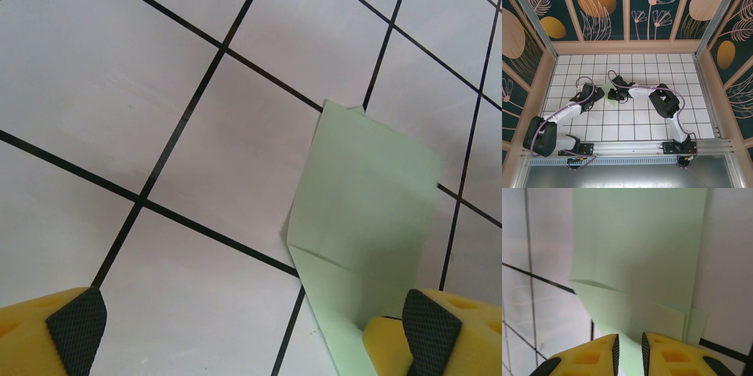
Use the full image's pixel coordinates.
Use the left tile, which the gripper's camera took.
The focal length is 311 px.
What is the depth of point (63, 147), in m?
0.142
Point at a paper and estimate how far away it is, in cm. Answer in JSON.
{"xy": [369, 211], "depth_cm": 19.8}
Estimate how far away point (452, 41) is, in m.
0.255
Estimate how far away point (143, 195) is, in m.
0.151
